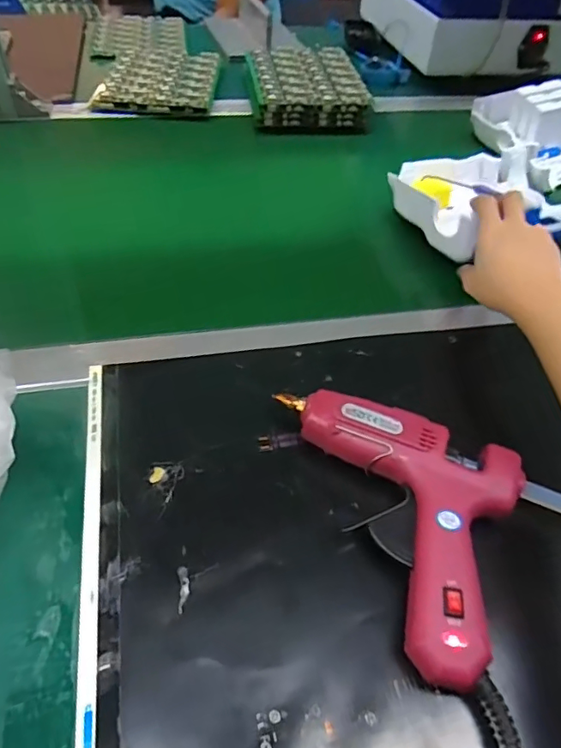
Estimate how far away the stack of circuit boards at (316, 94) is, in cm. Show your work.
Edges: (249, 95), (371, 95)
Real size ≈ 17.2 cm
Size in the image = 371 - 249 = 122 px
Focal length ≈ 510 px
Depth = focal length · real size / size in the image = 510 · 17.2 / 122 = 71.9 cm
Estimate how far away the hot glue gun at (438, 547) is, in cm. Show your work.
Edges: (318, 390), (471, 688)
Real size ≈ 21.4 cm
Size in the image = √((471 - 318)² + (688 - 390)²) = 335 px
Depth = focal length · real size / size in the image = 510 · 21.4 / 335 = 32.6 cm
